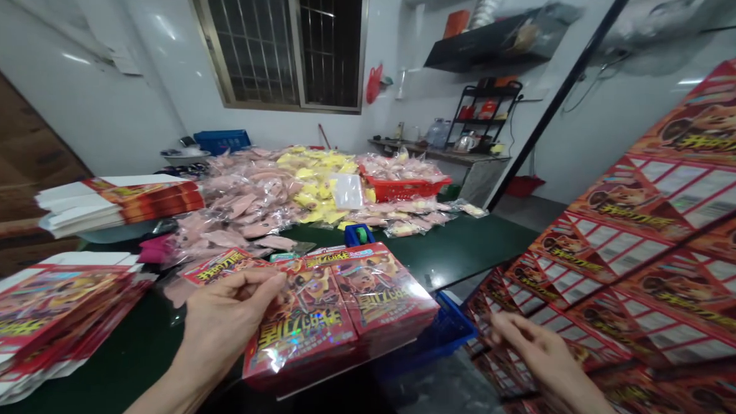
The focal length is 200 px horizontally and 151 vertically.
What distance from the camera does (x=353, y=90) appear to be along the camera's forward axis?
7.705 ft

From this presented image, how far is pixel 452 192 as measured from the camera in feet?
7.664

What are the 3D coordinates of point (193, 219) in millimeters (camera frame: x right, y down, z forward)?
(-438, 40, 475)

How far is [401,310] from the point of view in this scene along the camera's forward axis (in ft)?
0.731

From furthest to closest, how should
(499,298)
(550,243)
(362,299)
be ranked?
(499,298), (550,243), (362,299)

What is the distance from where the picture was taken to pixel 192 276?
332mm

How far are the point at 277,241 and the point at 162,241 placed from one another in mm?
275

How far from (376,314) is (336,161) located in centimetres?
87.6

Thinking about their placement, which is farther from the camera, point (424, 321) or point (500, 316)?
point (500, 316)

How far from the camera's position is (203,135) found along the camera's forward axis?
54.87 inches

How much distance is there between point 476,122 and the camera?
189.5 centimetres

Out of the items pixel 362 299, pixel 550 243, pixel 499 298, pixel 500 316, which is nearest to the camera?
pixel 362 299

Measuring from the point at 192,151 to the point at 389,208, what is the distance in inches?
49.28

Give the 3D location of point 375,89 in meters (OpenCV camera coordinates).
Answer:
(0.085, -1.742, 2.246)

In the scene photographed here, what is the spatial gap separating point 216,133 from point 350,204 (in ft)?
4.959

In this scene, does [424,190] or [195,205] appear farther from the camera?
[424,190]

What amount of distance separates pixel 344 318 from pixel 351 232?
30.5 centimetres

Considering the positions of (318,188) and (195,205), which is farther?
(318,188)

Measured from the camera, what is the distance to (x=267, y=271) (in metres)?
0.211

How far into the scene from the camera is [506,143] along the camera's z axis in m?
1.791

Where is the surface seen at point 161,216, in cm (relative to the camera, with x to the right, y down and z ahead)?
(-52.4, 3.2, 47.7)

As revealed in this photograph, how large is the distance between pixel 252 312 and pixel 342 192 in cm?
56.3

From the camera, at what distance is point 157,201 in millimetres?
457
